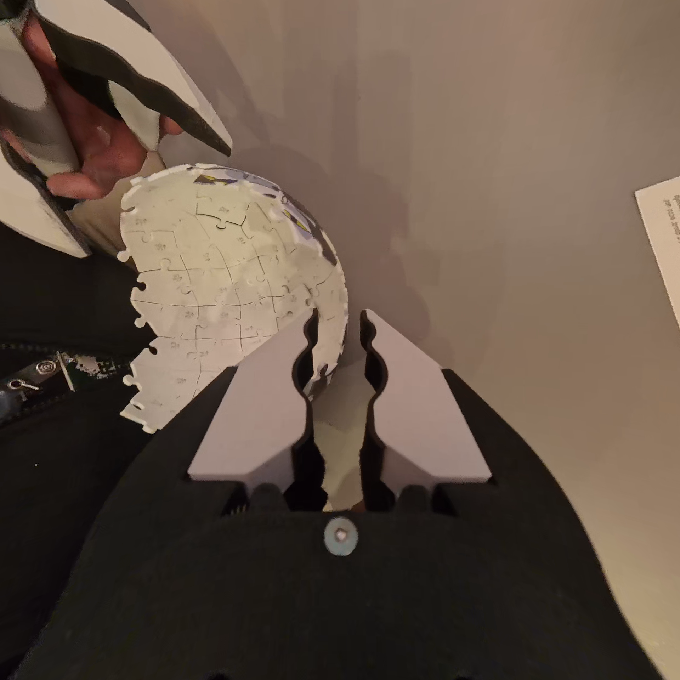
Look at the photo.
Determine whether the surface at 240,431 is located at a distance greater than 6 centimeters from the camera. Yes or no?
Yes
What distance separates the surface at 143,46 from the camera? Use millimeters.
About 129 millimeters
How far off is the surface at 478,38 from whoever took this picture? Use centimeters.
About 15.4 centimeters
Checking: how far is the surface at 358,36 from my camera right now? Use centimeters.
About 18.2 centimeters
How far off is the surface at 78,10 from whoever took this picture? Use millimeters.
About 121 millimeters
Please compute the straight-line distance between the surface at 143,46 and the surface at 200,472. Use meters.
About 0.185 meters
